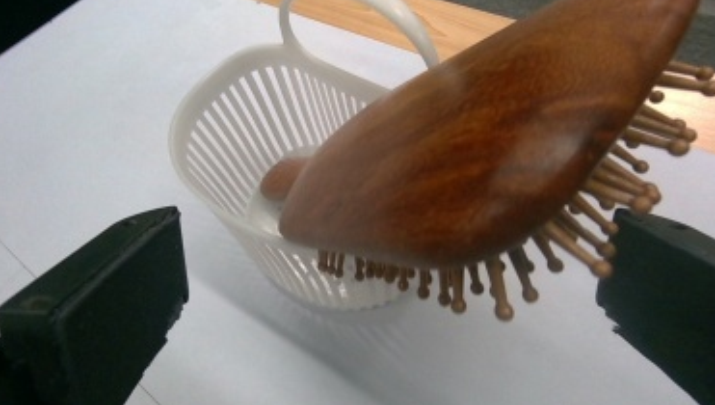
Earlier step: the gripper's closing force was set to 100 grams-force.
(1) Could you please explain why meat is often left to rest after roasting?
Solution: Resting helps the meat hold on to its juices when it is cut.
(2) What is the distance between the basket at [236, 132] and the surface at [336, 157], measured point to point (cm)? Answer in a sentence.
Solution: The Euclidean distance from the basket at [236, 132] to the surface at [336, 157] measures 13.0 centimeters.
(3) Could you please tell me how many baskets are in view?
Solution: There is one basket in view.
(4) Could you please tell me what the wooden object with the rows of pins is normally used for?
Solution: Brushing hair
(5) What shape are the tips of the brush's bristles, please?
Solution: Small round balls
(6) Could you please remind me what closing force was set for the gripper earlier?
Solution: 100 grams-force
